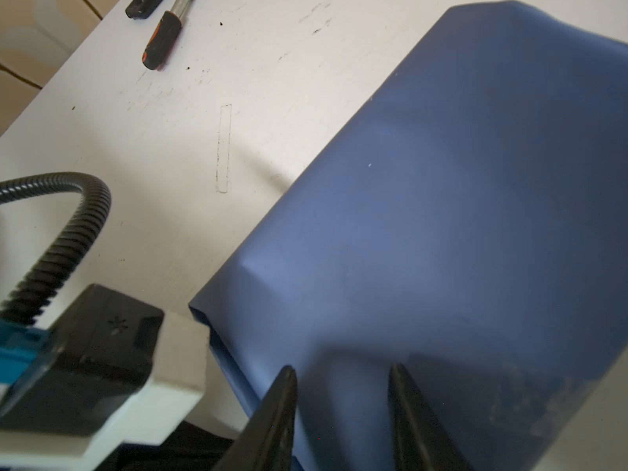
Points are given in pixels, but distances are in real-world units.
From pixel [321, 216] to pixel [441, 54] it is 10.0 cm.
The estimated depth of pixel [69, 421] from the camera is 9.3 cm.
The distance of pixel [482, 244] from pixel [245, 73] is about 27.2 cm.
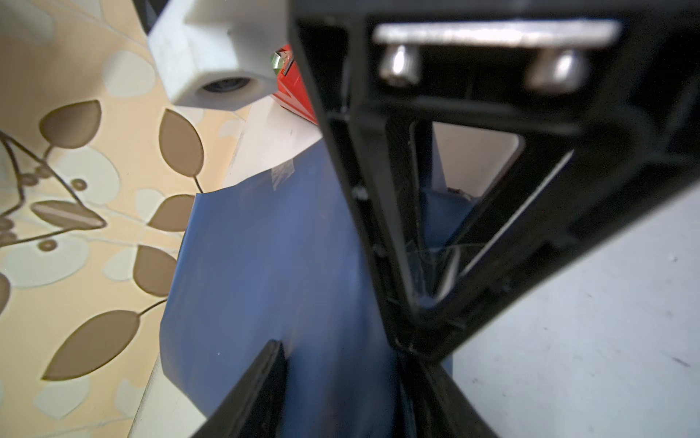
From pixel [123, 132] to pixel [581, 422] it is 59.5 cm.
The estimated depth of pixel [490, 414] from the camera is 10.8 cm.
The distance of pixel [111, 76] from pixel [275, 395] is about 54.8 cm.
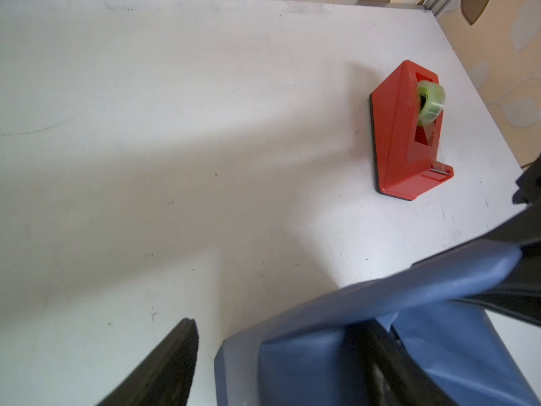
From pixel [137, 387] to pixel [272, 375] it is 4.5 cm.
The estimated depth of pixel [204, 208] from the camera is 21.7 cm.
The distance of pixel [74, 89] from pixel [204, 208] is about 15.2 cm.
